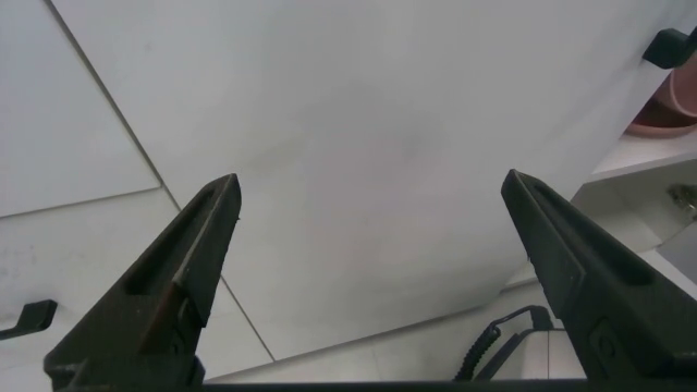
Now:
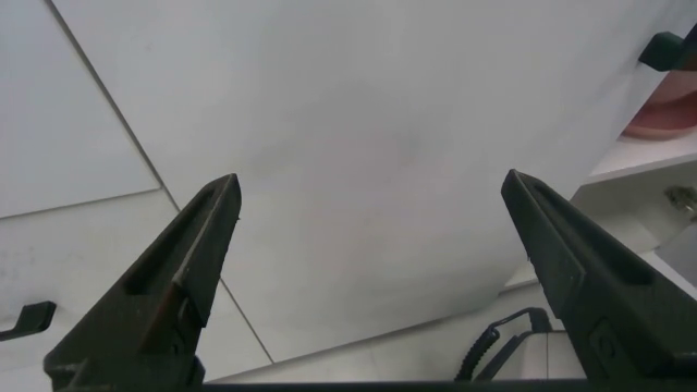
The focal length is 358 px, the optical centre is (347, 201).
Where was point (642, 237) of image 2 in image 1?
[643, 235]
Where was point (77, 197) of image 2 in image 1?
[77, 197]
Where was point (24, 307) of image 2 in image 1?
[25, 306]
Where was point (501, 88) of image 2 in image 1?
[503, 87]
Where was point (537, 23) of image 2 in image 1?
[539, 21]
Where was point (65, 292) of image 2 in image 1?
[66, 291]
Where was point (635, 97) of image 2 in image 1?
[638, 95]
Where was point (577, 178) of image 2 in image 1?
[580, 176]
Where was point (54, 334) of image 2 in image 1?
[55, 333]
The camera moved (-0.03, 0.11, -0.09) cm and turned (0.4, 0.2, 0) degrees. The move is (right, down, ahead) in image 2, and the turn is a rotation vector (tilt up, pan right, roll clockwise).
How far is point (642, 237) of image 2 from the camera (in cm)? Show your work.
Match in image 1: (643, 235)
Lens distortion: small
Without the rotation = (643, 235) rotated by (-0.4, -0.2, 0) degrees = (641, 237)
Parallax in x = 641 − 642 = -1 px, too small to triangulate
Depth ≈ 68.0 cm
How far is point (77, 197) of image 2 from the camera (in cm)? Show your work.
Match in image 1: (77, 197)
Lens distortion: small
Without the rotation = (77, 197) rotated by (-0.4, -0.2, 0) degrees = (75, 199)
Parallax in x = 75 − 77 = -2 px, too small to triangulate
Depth ≈ 19.3 cm
